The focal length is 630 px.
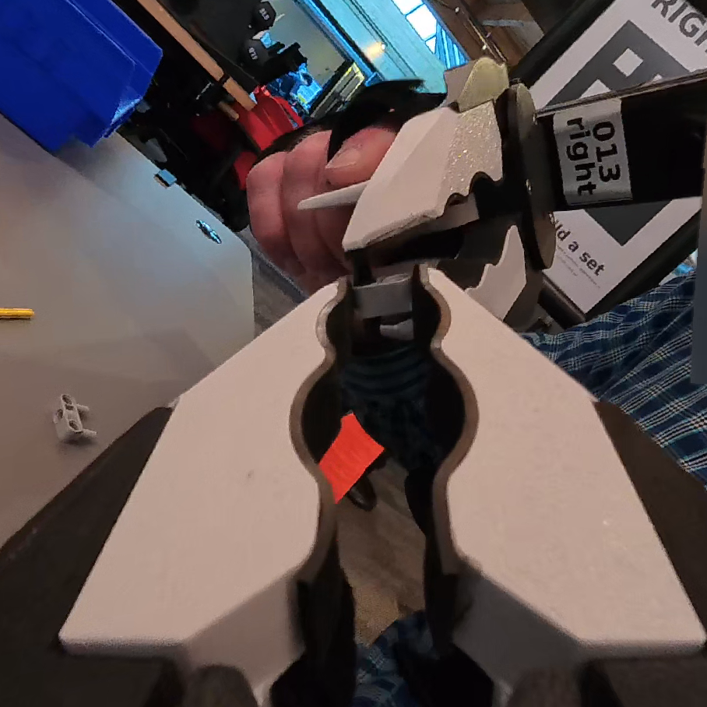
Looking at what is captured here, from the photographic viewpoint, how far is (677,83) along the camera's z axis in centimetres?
21.9

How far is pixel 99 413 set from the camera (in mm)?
323

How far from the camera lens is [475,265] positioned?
18.5cm

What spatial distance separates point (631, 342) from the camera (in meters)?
0.388

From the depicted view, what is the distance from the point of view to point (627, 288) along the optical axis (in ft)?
1.897

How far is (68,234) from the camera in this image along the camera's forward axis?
440 millimetres

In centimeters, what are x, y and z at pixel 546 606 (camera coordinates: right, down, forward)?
(2.0, 2.6, 6.5)

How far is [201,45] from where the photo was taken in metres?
1.644

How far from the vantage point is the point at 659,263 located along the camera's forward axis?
56.9cm

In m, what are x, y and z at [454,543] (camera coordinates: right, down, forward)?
(0.012, 0.022, 0.073)

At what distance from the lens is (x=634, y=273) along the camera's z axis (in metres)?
0.577
